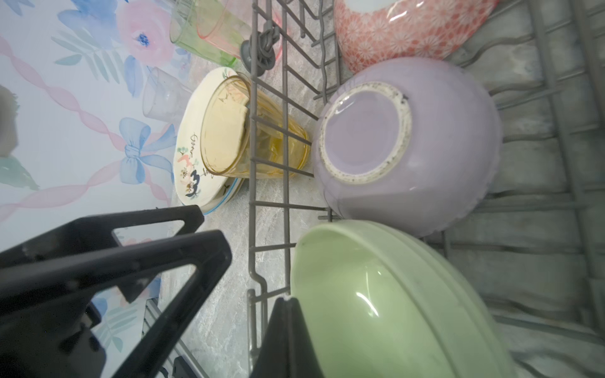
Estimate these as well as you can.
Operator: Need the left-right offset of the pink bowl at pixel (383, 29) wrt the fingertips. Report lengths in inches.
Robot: 2.7 inches to the right
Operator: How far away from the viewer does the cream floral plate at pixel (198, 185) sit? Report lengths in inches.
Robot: 12.9 inches
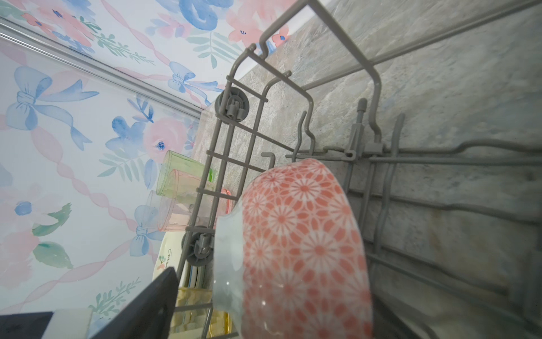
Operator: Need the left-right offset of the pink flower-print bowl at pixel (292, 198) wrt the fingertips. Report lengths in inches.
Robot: 0.6 inches to the right
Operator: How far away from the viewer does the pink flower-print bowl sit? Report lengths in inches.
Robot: 2.9 inches
